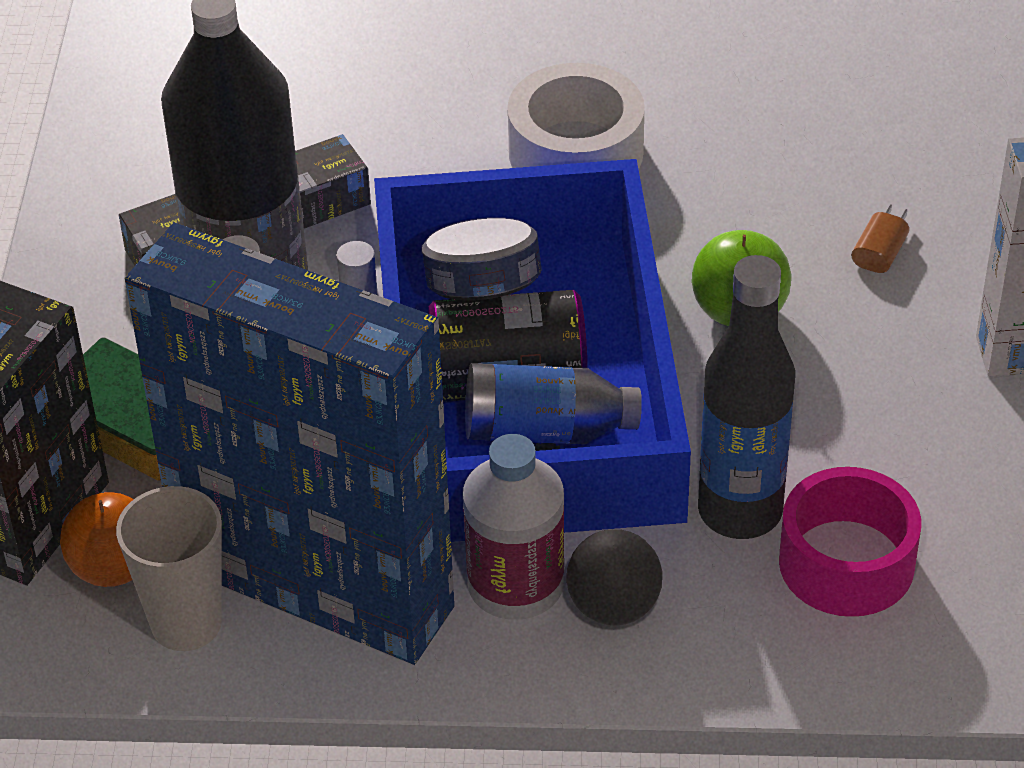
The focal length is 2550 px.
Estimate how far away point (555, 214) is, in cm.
195.4
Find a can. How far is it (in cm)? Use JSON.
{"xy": [481, 259], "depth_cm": 181.9}
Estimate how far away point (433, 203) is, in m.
1.94
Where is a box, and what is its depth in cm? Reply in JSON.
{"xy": [302, 434], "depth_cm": 158.4}
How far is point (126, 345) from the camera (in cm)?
191.5
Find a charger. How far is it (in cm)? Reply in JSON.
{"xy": [880, 241], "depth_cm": 194.6}
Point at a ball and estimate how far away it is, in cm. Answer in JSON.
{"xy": [614, 577], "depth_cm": 167.9}
